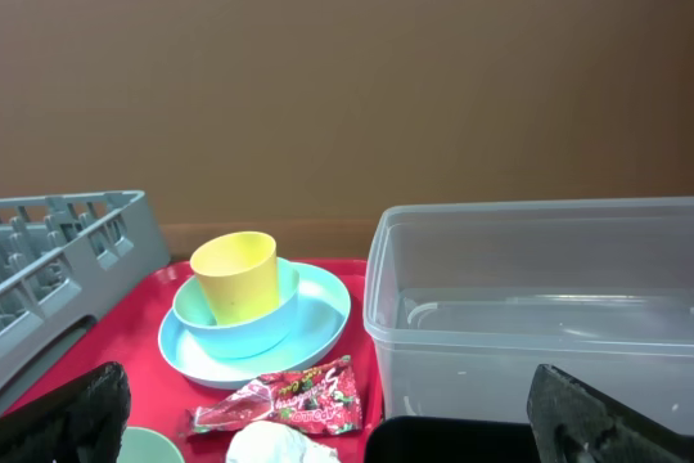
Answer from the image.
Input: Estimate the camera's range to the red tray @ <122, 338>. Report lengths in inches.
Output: 16.5 in
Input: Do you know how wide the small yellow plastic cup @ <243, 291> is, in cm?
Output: 6.2 cm
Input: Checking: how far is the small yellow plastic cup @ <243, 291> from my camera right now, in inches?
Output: 13.4 in
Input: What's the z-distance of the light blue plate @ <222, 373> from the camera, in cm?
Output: 34.8 cm
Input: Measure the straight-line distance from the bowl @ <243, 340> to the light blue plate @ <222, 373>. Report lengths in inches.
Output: 1.3 in
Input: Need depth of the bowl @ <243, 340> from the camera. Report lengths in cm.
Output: 34.6 cm
